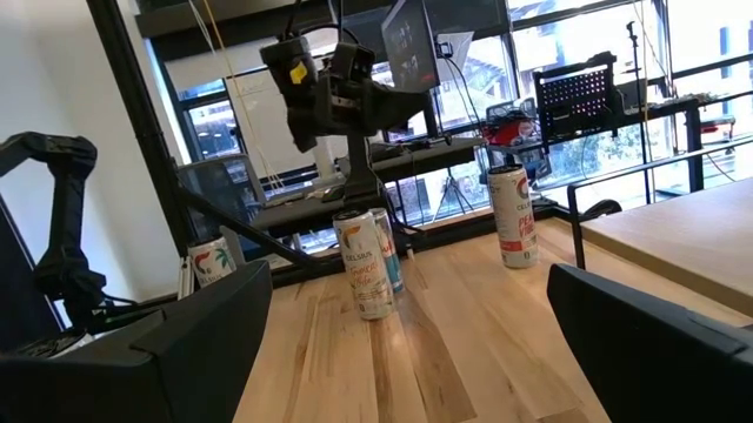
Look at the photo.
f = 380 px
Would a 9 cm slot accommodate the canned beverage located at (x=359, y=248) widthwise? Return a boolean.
true

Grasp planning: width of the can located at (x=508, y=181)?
5.5 cm

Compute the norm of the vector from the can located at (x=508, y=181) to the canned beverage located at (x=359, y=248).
24.1 cm

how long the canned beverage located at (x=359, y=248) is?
16.1 cm

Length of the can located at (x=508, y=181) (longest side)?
16.2 cm

